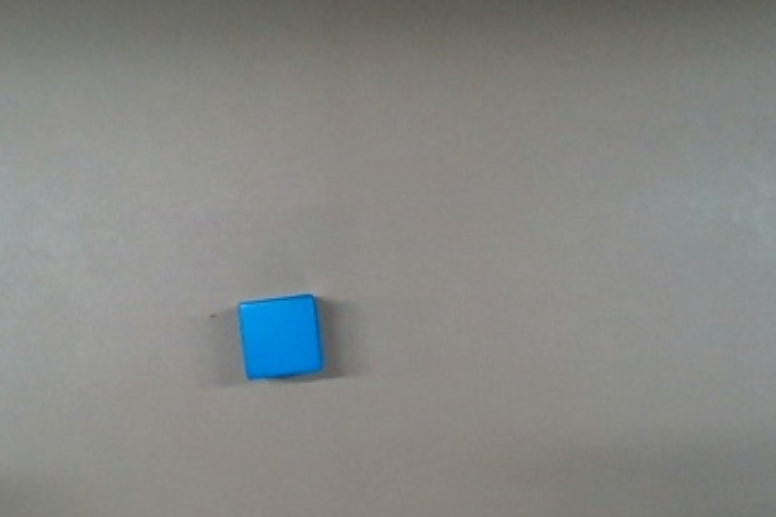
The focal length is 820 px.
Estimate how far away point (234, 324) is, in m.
0.572
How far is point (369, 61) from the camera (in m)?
0.565
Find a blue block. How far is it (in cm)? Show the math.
Position in the image: (280, 331)
Opposite edges: (241, 342), (319, 332)
Size in pixels = √((319 - 241)² + (342 - 332)²) = 79 px
Real size ≈ 5.0 cm
Depth = focal length × real size / size in pixels = 820 × 5.0 / 79 = 51.9 cm
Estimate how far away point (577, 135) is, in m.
0.560
